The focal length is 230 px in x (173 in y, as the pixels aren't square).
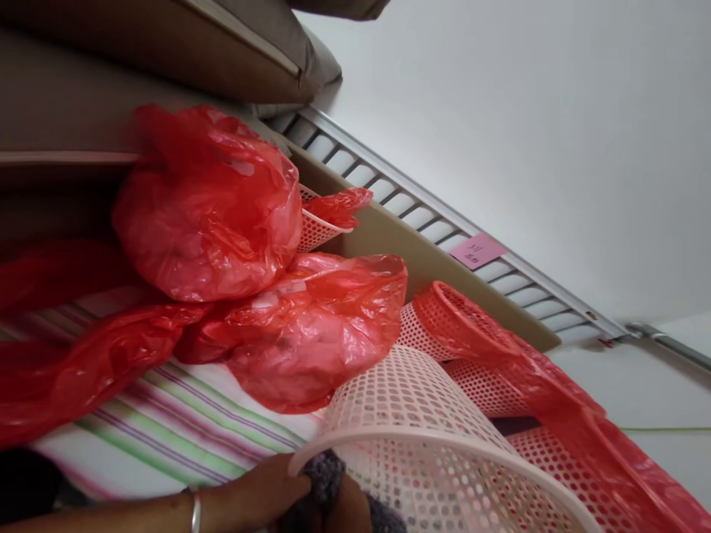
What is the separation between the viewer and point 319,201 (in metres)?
0.530

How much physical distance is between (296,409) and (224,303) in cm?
27.2

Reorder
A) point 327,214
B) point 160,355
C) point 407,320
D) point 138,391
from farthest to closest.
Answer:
point 407,320, point 327,214, point 138,391, point 160,355

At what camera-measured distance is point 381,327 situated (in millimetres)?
400

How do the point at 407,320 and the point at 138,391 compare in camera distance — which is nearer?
the point at 138,391

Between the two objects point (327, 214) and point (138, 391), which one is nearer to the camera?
point (138, 391)

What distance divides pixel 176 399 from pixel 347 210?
1.695ft

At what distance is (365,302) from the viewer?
0.411 metres

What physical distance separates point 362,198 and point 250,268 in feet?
1.127

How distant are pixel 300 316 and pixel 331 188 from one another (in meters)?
0.570

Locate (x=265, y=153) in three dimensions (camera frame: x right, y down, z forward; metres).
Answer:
(-0.085, -0.142, 0.207)

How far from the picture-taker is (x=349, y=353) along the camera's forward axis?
1.206ft

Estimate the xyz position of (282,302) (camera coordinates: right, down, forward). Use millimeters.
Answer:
(-118, 77, 361)

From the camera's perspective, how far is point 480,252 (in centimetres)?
100.1

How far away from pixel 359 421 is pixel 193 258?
0.326 meters

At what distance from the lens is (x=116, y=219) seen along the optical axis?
0.235 meters

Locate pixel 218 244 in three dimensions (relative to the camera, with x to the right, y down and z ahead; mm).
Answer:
(-161, -34, 248)

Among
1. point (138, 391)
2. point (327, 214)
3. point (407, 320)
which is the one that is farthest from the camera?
point (407, 320)

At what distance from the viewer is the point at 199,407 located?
0.286 m

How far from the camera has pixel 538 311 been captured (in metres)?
1.209

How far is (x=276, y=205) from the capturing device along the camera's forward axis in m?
0.289

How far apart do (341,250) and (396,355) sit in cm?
49.1
